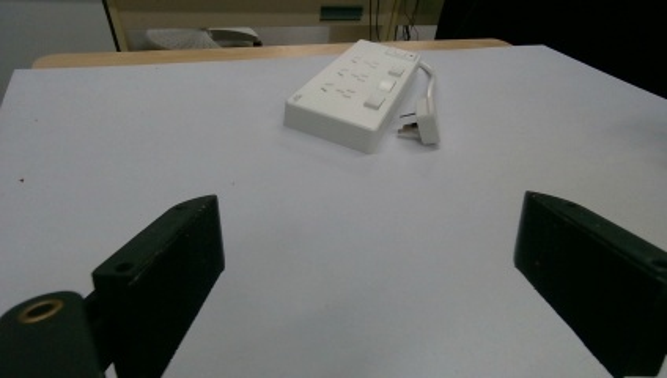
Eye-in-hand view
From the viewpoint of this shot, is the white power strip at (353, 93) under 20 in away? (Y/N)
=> Y.
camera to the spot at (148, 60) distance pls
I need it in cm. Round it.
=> It's about 43 cm away.
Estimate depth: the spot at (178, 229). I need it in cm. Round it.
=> Estimated at 8 cm.
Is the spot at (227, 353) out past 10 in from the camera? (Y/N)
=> N.
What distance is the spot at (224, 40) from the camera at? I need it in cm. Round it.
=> 202 cm, roughly.
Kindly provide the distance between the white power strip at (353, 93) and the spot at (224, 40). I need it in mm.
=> They're about 1984 mm apart.
